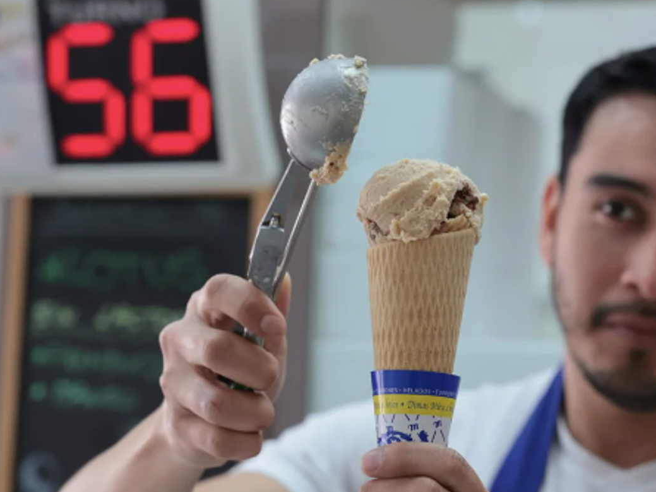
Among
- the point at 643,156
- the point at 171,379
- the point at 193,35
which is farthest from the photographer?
the point at 193,35

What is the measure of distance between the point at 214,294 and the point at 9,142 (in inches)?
59.0

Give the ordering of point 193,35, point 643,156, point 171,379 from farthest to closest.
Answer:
1. point 193,35
2. point 643,156
3. point 171,379

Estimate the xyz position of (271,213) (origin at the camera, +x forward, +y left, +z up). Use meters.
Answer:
(0.83, 0.05, 0.03)

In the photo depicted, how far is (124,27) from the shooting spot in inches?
84.1

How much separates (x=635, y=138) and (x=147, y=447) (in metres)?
0.77

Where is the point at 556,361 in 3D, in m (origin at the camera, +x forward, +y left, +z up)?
(2.11, -0.50, -0.25)

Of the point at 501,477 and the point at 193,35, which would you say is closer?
the point at 501,477

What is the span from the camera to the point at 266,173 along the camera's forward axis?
2100 millimetres

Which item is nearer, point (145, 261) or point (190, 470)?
point (190, 470)

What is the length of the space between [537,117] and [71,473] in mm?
1389

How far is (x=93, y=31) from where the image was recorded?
7.08ft

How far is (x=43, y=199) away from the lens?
7.88ft

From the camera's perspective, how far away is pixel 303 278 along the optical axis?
217 centimetres

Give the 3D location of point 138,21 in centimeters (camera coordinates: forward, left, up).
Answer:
(213, 42, 50)

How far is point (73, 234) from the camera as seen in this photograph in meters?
2.36

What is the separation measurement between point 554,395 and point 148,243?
45.2 inches

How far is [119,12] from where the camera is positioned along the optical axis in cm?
213

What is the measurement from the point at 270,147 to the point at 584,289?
956mm

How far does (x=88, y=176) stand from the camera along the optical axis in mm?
2217

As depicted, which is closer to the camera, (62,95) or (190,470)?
(190,470)

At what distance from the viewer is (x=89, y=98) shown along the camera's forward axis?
2184 millimetres

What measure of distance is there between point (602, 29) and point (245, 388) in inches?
64.7
